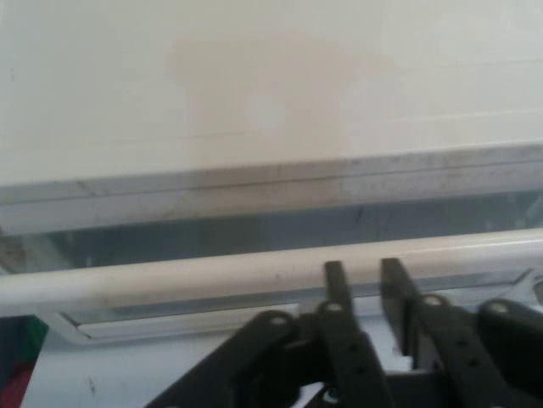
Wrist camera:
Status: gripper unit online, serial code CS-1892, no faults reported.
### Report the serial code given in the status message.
CS-1892

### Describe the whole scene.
A white, slightly stained surface fills the upper part of the view, with a grayish strip below its edge. A long off-white bar runs across the photo beneath that strip. A black gripper reaches in from the bottom, and dark, red and green patches show in the lower left corner.

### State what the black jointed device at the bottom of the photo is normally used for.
It is normally used for grasping and holding objects.

### How far into the scene is the point at (293, 137), counting from the camera in centimetres?
25.3 cm.

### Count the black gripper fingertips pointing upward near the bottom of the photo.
There are two black fingertips pointing upward.

